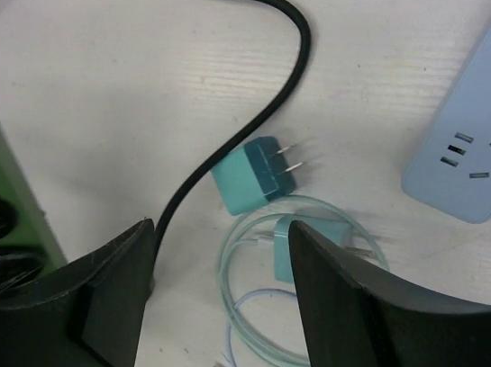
The forward offset of the socket at (456, 174) from the gripper's fingertips along the gripper's axis is 3.2 cm.
The remaining forward travel before the fingers are even with the plug at (254, 176) is 6.7 cm.
Laterally, the plug at (254, 176) lies away from the gripper tips by 2.0 cm right.
